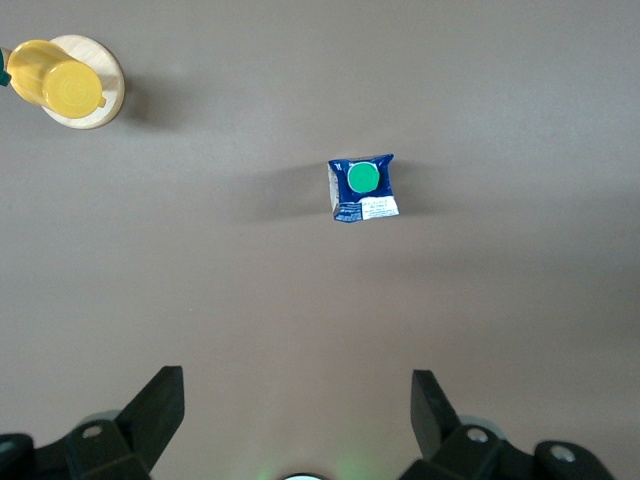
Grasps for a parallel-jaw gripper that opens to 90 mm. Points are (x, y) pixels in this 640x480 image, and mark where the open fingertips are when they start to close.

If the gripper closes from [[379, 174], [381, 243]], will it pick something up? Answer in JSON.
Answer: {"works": false, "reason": "finger_hits_object"}

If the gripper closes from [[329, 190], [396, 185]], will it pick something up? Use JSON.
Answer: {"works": true}

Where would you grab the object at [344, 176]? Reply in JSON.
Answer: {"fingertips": [[327, 191], [398, 184]]}

